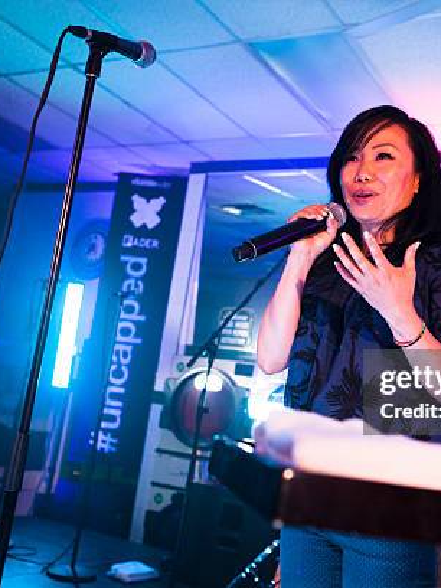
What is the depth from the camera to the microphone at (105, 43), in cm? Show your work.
Opposite edges: (64, 31), (156, 58)
Physical size across the view: about 29.9 cm
Size in pixels = sqrt((156 - 64)^2 + (58 - 31)^2) = 96 px
Focal length: about 630 px
Distance = focal length * physical size / size in pixels = 630 * 29.9 / 96 = 196.2 cm
